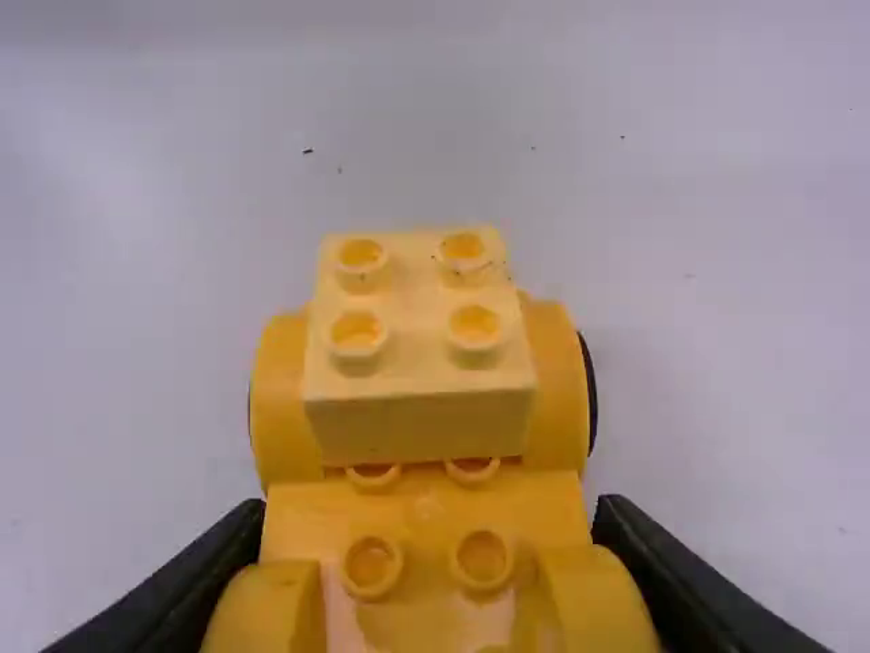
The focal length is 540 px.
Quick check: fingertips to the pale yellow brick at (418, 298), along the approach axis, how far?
0.8 cm ahead.
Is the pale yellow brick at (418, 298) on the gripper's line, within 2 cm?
no
